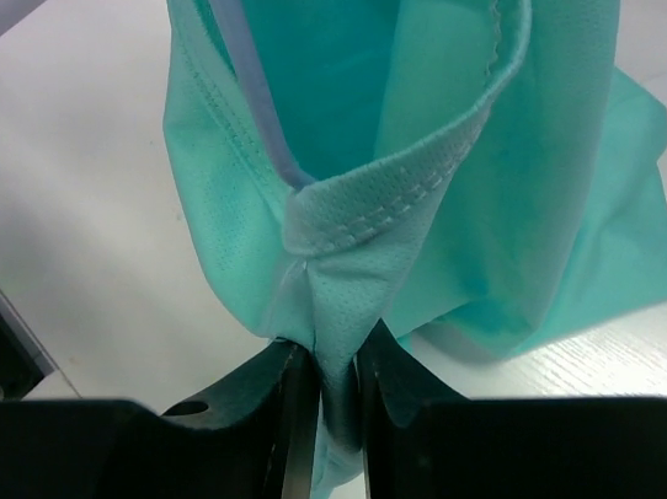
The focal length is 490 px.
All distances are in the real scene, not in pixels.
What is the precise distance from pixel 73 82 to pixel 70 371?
0.28m

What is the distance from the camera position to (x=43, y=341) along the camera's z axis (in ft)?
1.16

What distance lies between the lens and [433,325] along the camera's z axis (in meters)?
0.30

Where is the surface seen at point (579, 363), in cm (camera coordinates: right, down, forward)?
(14.0, 6.5, 27.0)

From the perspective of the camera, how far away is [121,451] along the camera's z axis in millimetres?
34

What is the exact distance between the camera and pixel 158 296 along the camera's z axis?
348 mm

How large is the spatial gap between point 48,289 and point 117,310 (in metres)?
0.07

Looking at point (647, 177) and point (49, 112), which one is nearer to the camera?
point (647, 177)

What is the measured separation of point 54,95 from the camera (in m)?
0.46

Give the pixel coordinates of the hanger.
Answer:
[256, 92]

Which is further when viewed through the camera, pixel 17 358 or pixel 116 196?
pixel 116 196

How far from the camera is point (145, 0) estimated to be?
49.8 centimetres

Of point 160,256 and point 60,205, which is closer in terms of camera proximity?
point 160,256

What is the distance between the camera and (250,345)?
317 millimetres

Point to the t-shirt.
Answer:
(550, 138)

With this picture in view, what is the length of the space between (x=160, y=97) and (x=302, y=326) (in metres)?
0.39

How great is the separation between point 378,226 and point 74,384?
317mm

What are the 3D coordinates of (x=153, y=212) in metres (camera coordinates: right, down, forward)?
(-0.139, -0.029, 0.381)

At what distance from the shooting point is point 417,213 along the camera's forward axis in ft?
0.31
